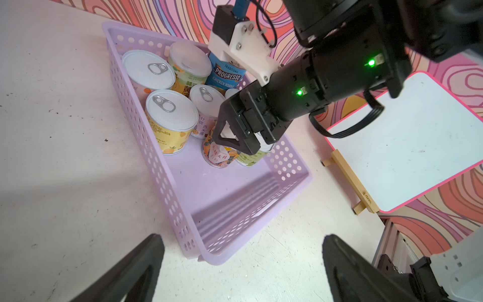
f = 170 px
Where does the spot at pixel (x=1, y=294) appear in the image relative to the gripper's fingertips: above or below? below
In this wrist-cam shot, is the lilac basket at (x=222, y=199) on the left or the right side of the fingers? left
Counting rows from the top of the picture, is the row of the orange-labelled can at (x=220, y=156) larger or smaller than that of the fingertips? smaller
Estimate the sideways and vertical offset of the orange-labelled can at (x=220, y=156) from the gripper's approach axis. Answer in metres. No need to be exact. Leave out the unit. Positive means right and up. (-0.04, -0.05)
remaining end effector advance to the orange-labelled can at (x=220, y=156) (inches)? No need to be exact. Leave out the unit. 7
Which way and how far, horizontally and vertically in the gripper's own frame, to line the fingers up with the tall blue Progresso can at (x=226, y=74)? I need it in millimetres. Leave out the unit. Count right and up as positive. (-31, 60)
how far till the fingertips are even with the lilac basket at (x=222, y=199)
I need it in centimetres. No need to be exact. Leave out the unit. 16
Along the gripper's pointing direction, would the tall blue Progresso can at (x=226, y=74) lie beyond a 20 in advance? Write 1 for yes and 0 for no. 0
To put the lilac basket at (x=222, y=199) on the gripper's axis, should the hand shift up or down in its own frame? down
